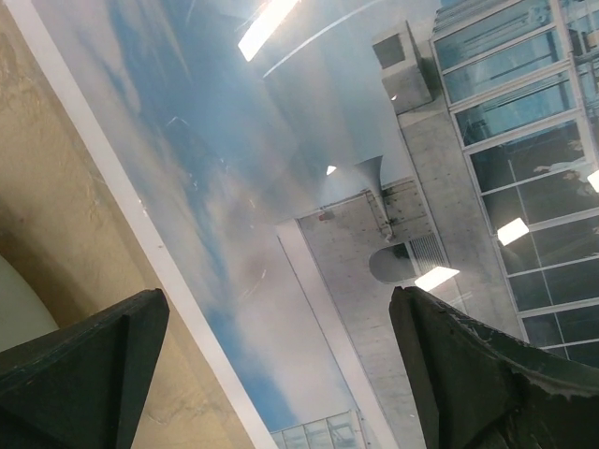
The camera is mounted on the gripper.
* **sensor-to-spot at pixel x=521, y=244 distance (centimetres):** 16
* **camera depth of the spot at pixel x=292, y=194 (centimetres):** 18
* **range to the spot at pixel x=244, y=267 (centimetres):** 20
* **closer: the spot at pixel x=81, y=355 or the spot at pixel x=160, y=360:** spot at pixel x=81, y=355
* **point-to-point distance the spot at pixel x=160, y=360–the spot at pixel x=107, y=166 (centimetres):** 12
* **the spot at pixel x=107, y=166 distance from viewpoint (centimetres):** 20
* **depth reading for the spot at pixel x=359, y=411 (centimetres):** 21
